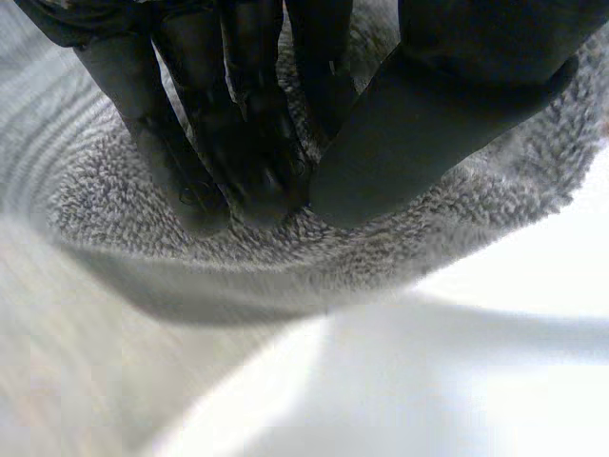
Input: How far does the point at 84,436 lie from the point of view of this shot (centimeters)? Roughly is fine.
Output: The picture puts the point at 84,436 at a depth of 53 cm.
Input: Find the depth of the point at 271,433. Use centimeters. Roughly is fine.
Output: The estimated depth of the point at 271,433 from the camera is 48 cm.
Input: From where this photo was taken, how far away is the point at 123,409 (centimeters)? Roughly is fine.
Output: The camera sees the point at 123,409 at a depth of 56 cm.
Input: What is the depth value of the point at 21,388 (centimeters)? Roughly is fine.
Output: As far as I can tell, the point at 21,388 is 51 cm from the camera.
